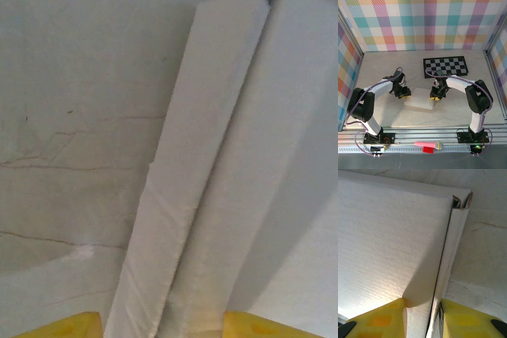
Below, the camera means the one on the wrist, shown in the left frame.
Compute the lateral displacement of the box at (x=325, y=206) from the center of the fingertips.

Right 6.6 cm.

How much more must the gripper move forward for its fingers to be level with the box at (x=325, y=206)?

5.7 cm.

